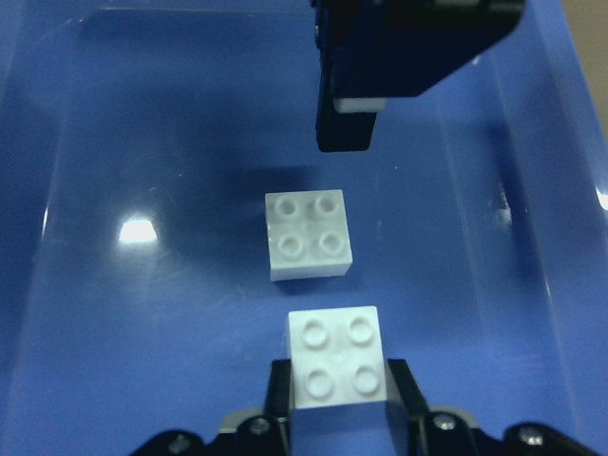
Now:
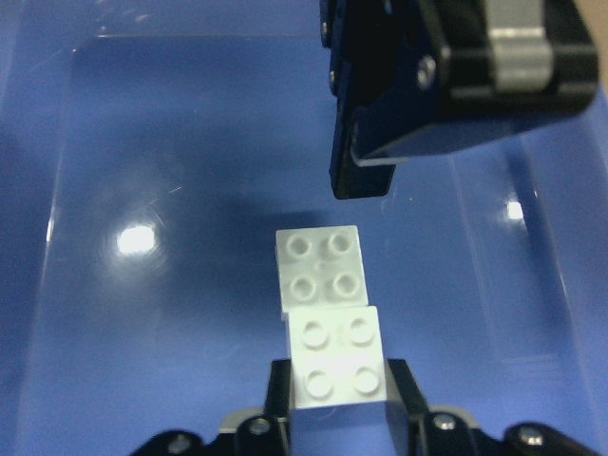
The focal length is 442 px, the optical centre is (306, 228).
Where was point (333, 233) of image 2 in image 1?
[320, 195]
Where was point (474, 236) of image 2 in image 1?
[456, 207]
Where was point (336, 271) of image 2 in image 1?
[322, 230]
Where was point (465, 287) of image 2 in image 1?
[445, 254]
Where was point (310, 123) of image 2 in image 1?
[303, 98]
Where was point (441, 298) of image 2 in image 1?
[422, 264]
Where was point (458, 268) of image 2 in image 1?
[440, 237]
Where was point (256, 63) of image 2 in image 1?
[254, 40]
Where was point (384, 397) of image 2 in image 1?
moved
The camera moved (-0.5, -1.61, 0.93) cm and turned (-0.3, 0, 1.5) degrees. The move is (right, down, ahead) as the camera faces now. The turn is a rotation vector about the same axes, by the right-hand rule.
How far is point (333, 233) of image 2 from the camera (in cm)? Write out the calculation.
Match in image 1: (320, 195)
Lens distortion: small
Corrected for the turn = (320, 195) rotated by (0.3, 0, -1.5) degrees = (319, 192)
Shift in y = 192 − 233 = -41 px
Pixels from centre = 192 − 228 = -36 px
Depth = (focal length × move down − pixels from centre × move ahead) ÷ shift = (442 × (-1.61) − (-36) × 0.93) ÷ (-41) = (-711.62 − (-33.48)) ÷ (-41) = -678.14 ÷ (-41) = 16.5 cm
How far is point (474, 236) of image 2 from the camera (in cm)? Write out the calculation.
Match in image 1: (456, 207)
Lens distortion: small
Corrected for the turn = (456, 207) rotated by (0.3, 0, -1.5) degrees = (455, 201)
Shift in y = 201 − 236 = -35 px
Pixels from centre = 201 − 228 = -27 px
Depth = (focal length × move down − pixels from centre × move ahead) ÷ shift = (442 × (-1.61) − (-27) × 0.93) ÷ (-35) = (-711.62 − (-25.11)) ÷ (-35) = -686.51 ÷ (-35) = 19.6 cm
